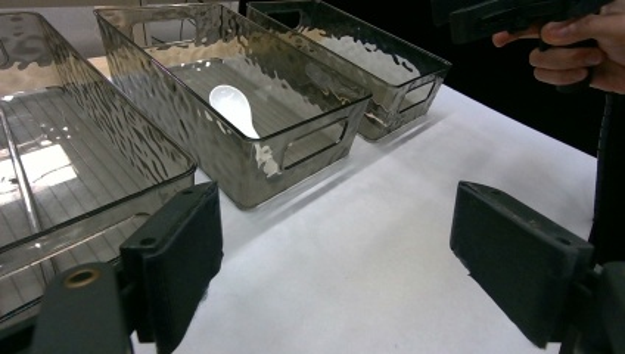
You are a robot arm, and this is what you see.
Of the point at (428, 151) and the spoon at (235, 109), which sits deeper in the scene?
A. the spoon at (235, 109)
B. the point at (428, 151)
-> B
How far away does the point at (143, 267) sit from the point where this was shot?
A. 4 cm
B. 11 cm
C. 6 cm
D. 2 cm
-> C
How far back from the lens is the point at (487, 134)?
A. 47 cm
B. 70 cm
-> A
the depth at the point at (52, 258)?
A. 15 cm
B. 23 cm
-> A
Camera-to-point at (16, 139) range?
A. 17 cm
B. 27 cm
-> B
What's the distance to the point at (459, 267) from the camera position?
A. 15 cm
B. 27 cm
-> B
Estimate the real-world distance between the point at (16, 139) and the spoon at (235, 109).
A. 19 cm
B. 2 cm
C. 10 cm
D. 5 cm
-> A
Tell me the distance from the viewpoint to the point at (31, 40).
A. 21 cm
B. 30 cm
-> B
